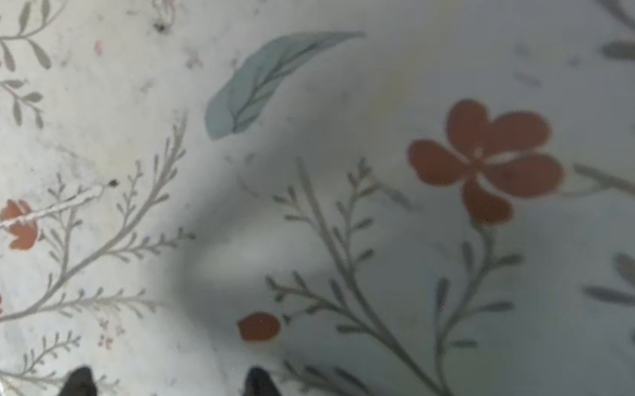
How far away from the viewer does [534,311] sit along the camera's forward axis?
0.324ft

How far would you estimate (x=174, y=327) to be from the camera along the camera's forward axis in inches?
4.45

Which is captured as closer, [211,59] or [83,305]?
[211,59]

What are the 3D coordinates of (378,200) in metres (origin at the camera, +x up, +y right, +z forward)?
(0.000, 0.009, 0.097)

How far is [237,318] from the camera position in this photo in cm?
10.9

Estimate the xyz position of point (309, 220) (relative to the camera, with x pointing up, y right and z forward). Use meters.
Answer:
(-0.003, -0.003, 0.100)

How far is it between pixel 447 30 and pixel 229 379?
0.077 m

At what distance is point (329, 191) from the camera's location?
0.098m

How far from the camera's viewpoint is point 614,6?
3.27 inches

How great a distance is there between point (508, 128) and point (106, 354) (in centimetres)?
9.5

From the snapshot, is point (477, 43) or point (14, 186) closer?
point (477, 43)

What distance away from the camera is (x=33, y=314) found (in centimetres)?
12.0

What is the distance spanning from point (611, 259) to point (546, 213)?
0.40 inches

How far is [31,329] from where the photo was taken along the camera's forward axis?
0.121 metres

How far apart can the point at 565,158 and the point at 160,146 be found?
0.068 metres

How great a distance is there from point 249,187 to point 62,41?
0.162ft

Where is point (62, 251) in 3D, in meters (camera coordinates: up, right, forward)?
(-0.013, -0.060, 0.113)

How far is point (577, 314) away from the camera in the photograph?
0.321 ft

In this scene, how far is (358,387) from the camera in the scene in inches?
4.29
